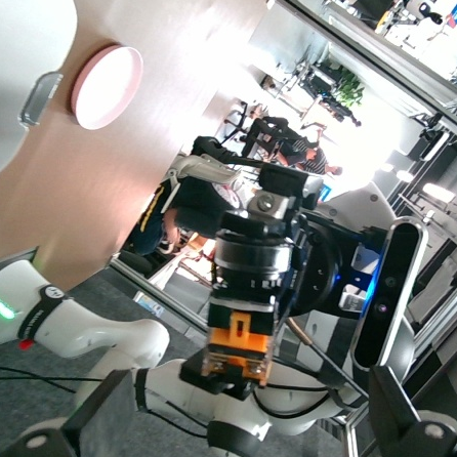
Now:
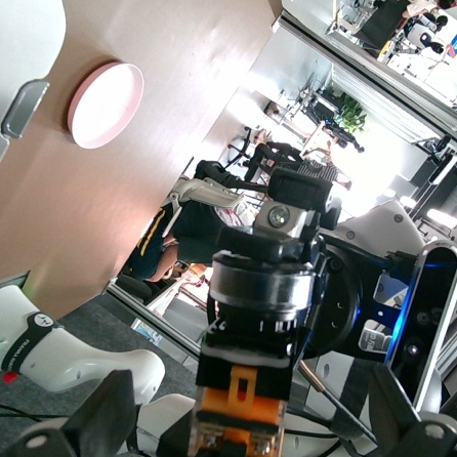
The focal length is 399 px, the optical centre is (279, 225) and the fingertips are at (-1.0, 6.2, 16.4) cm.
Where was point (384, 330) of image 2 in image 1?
[362, 294]
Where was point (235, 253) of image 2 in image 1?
[233, 231]
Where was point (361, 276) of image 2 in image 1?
[340, 247]
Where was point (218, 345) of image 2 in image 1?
[222, 297]
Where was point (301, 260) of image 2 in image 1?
[283, 236]
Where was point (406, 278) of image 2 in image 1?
[378, 249]
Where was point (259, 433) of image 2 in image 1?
[252, 359]
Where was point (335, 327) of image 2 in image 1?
[317, 289]
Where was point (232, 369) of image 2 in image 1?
[232, 314]
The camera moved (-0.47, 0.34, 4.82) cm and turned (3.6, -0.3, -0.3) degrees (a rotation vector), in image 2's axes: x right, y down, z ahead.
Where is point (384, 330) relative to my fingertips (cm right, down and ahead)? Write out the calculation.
In image 1: (362, 294)
Lens distortion: small
Without the rotation = (362, 294) rotated by (-3.6, 0.3, 0.3) degrees = (365, 321)
Shift in x = 365 - 384 = -19 px
Pixels from centre = 365 - 279 = 86 px
Depth = (focal length × move right - pixels from centre × move ahead) / shift = (399 × (-0.47) - 86 × 4.82) / (-19) = (-187.53 - 414.52) / (-19) = -602.05 / (-19) = 31.7 cm
Right of the camera = (x - centre x) × depth / focal length = (384 - 279) × 31.7 / 399 = 8.3 cm
Down from the camera = (y - centre y) × depth / focal length = (330 - 225) × 31.7 / 399 = 8.3 cm
Offset = (right, down, depth) - fingertips = (8.3, 8.3, 31.7) - (-1.0, 6.2, 16.4) = (9.3, 2.1, 15.3) cm
Between the fingers? no
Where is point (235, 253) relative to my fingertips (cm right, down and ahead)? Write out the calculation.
In image 1: (233, 231)
Lens distortion: small
Without the rotation = (233, 231) rotated by (-3.6, 0.3, 0.3) degrees = (235, 256)
Shift in y = 256 - 253 = 3 px, too small to triangulate
Estimated depth ≈ 18.3 cm
Right of the camera = (x - centre x) × depth / focal length = (235 - 279) × 18.3 / 399 = -2.0 cm
Down from the camera = (y - centre y) × depth / focal length = (253 - 225) × 18.3 / 399 = 1.3 cm
Offset = (right, down, depth) - fingertips = (-2.0, 1.3, 18.3) - (-1.0, 6.2, 16.4) = (-1.0, -4.9, 1.9) cm
Between the fingers? no
